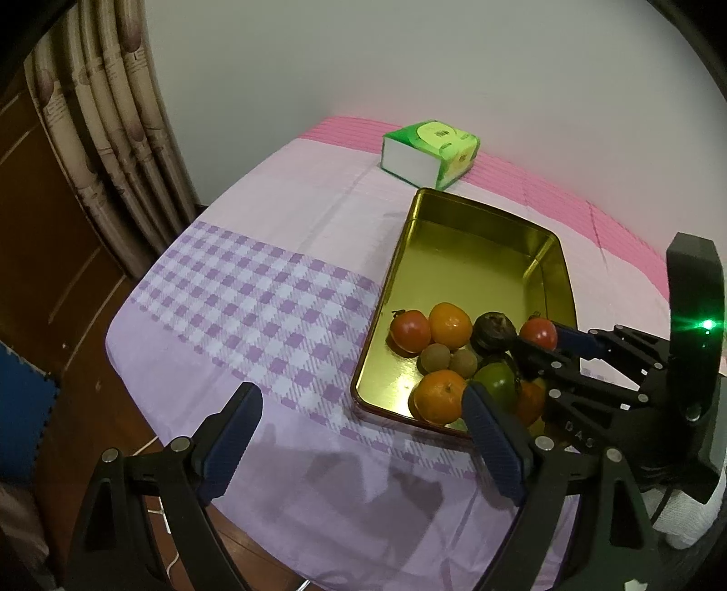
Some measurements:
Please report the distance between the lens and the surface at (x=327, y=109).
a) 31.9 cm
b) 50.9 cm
b
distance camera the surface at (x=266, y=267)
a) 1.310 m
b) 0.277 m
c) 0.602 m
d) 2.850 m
b
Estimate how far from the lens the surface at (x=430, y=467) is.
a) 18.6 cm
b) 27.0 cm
a
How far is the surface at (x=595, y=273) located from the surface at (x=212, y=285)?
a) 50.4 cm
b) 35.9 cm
a
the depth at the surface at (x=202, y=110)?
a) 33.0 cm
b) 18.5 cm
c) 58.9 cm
c
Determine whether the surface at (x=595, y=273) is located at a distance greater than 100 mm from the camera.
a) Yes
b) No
a
